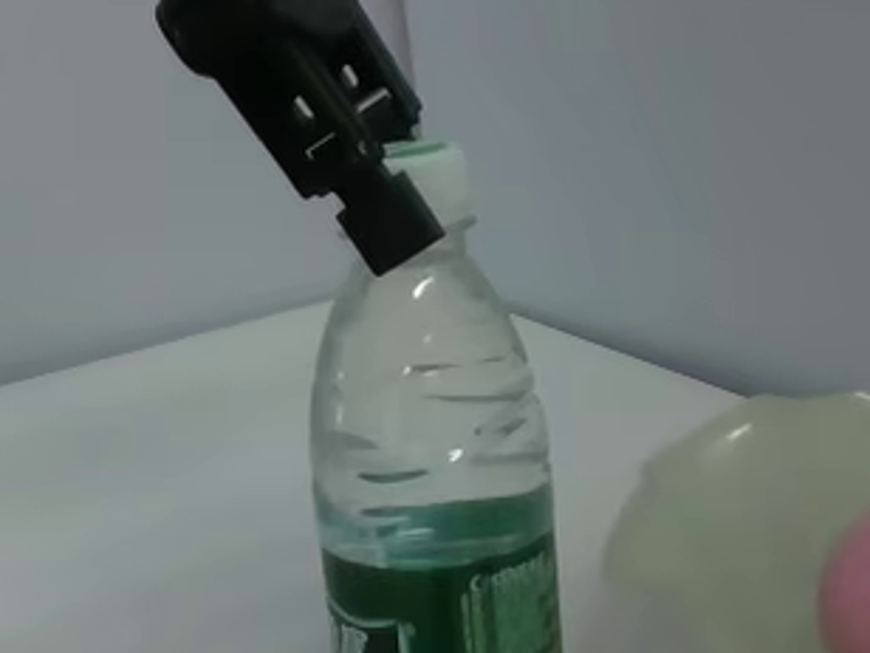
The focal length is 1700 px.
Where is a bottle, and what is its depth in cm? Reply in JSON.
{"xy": [425, 416], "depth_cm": 39.8}
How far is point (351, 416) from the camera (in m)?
0.405
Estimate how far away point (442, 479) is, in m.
0.399
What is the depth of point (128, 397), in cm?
83.0
